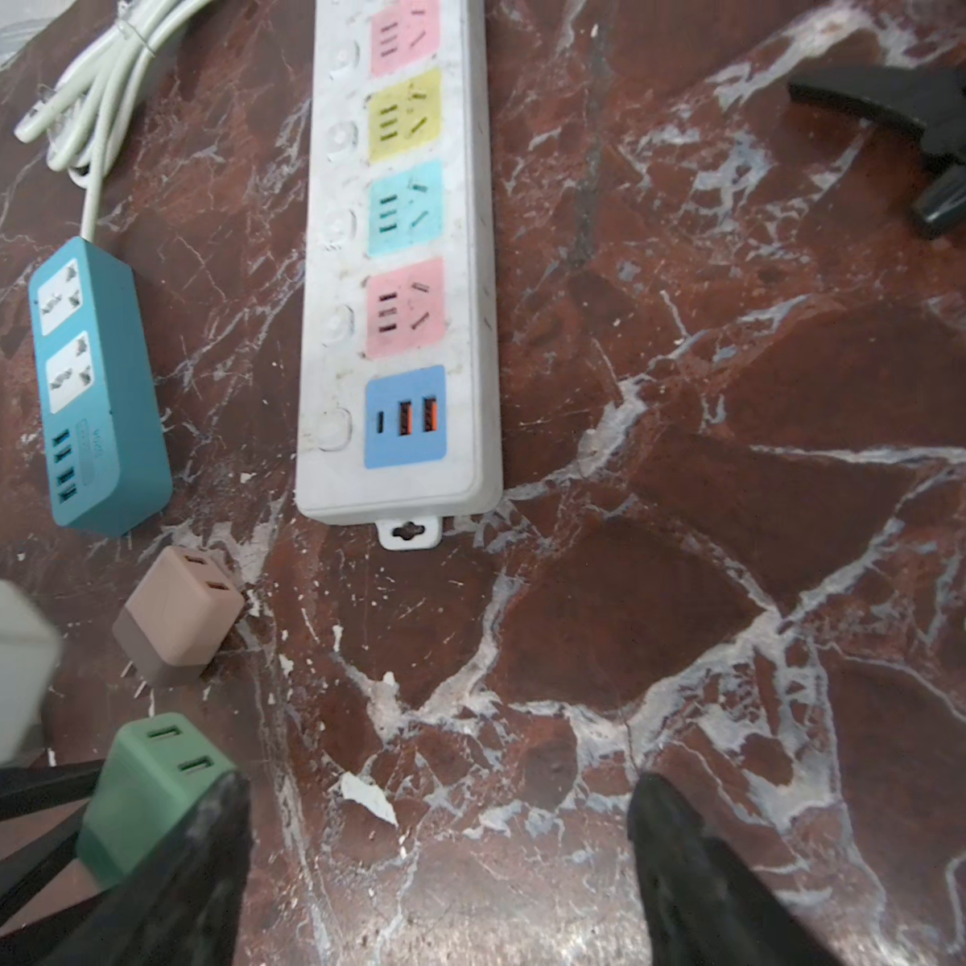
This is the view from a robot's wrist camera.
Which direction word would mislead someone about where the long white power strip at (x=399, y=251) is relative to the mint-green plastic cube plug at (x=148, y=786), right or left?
left
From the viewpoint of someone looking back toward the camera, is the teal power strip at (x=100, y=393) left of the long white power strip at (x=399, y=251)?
no
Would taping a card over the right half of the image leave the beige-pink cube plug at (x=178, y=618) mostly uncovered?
yes
